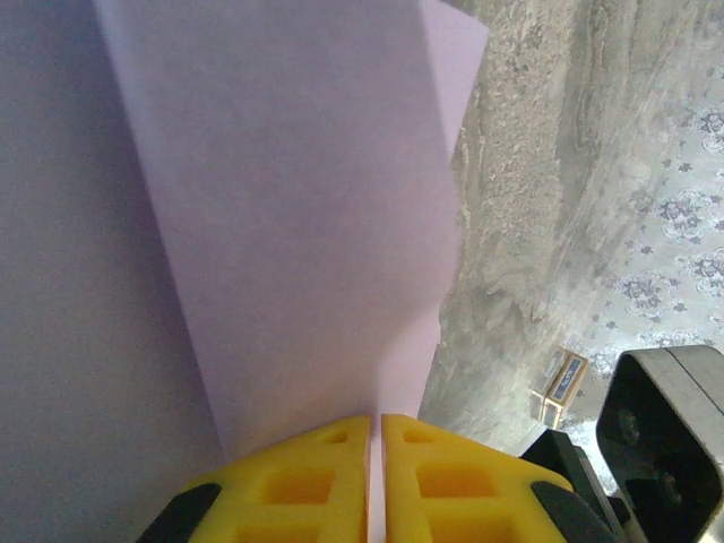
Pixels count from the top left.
Is the point at (436, 429) set back farther from the camera than the point at (566, 475)? True or false? -> False.
How far is the point at (234, 198) away from the point at (436, 429) in centimetres? Digits only. -> 5.3
Which has the larger depth value, the point at (706, 255) or the point at (177, 434)? -> point at (706, 255)
How far off is the point at (234, 198) from whoever took this picture in centimetres? Digits only. -> 5.9
Report the depth value at the point at (118, 473). In centimetres, please. Digits only. -> 6.3
